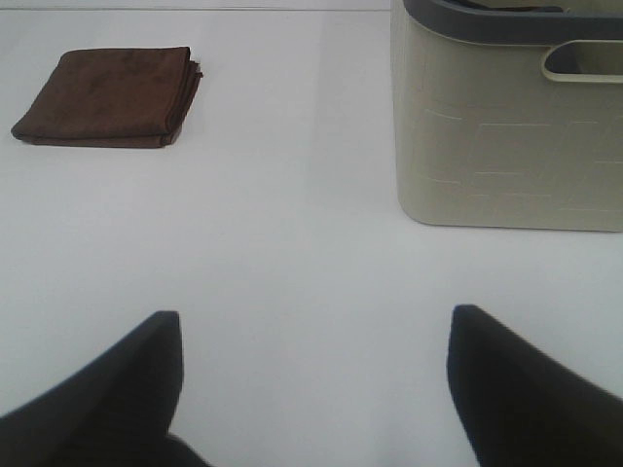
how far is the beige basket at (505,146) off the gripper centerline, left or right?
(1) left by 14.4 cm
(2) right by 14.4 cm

(2) right by 14.4 cm

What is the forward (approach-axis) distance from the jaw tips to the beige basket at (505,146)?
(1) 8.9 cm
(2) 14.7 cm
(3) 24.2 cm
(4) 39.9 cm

(3) 24.2 cm

